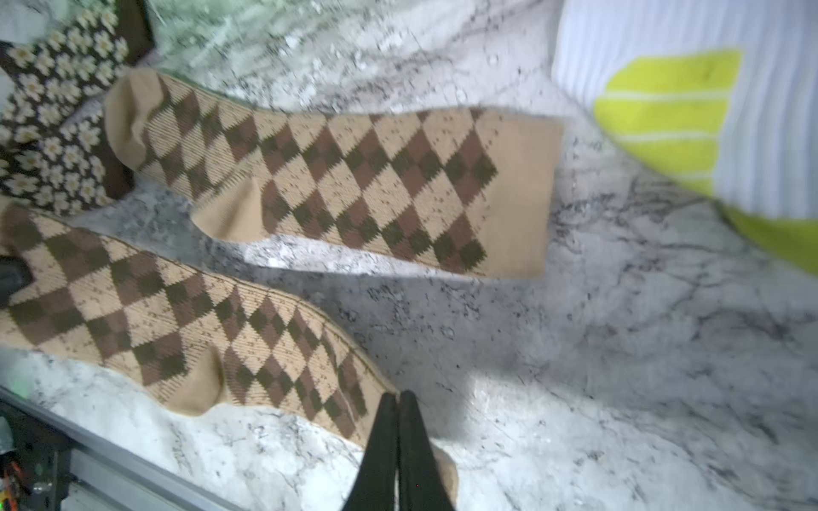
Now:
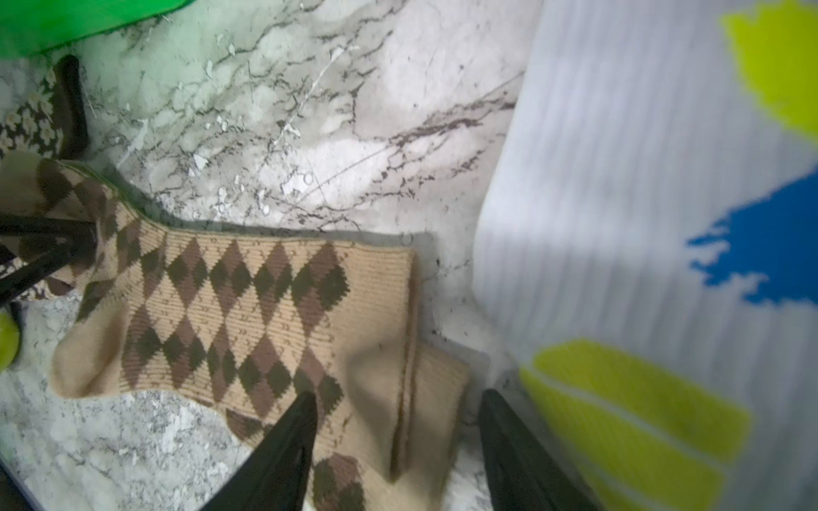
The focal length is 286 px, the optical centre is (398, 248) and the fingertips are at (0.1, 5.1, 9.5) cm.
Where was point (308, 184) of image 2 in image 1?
[404, 38]
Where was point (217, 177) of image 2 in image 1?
[310, 51]
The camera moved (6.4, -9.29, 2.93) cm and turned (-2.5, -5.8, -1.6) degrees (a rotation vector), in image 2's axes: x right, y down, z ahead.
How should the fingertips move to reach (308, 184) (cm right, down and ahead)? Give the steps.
In image 1: (404, 38)
Lens distortion: small, but non-square pixels can throw off triangulation
Depth by eye ≈ 13.0 cm
Right of the camera ≈ -4.1 cm
Down from the camera ≈ -2.7 cm
Offset = (right, down, depth) - fingertips = (-4.1, -2.7, 13.0) - (0.1, 5.1, 9.5) = (-4.2, -7.8, 3.5) cm
Between the fingers? no
